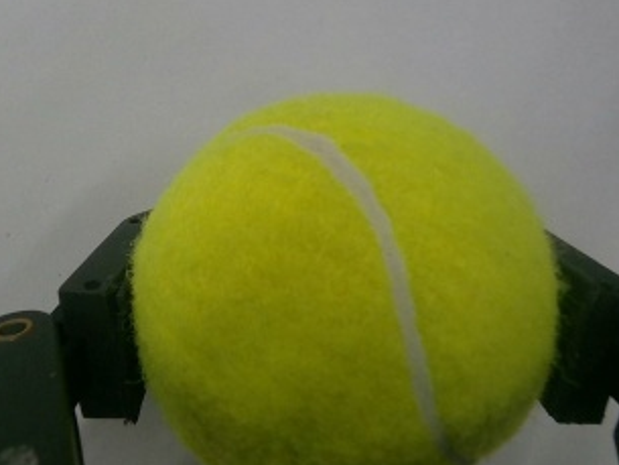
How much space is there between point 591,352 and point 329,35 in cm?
10.6

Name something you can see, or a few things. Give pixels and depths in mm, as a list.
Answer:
- ball (348, 293): 41 mm

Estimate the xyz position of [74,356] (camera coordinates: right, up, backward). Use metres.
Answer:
(-0.039, -0.021, -0.070)

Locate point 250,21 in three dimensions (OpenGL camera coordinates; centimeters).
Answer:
(-1.8, 6.3, -13.0)

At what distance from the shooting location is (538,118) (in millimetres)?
139

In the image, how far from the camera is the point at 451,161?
0.05 meters

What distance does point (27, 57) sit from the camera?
0.12 m

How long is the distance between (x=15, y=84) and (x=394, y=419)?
12.6 cm

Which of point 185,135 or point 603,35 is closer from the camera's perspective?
point 185,135

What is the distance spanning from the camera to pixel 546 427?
113mm

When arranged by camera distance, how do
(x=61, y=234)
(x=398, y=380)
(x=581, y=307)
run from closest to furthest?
(x=398, y=380) → (x=581, y=307) → (x=61, y=234)

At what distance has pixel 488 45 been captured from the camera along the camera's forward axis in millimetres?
143

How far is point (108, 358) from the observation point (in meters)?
0.07

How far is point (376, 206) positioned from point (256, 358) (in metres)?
0.02

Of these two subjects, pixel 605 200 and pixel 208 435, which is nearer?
pixel 208 435

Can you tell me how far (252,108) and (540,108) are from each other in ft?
0.29

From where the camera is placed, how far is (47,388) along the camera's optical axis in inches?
2.16

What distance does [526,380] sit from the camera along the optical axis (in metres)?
0.05
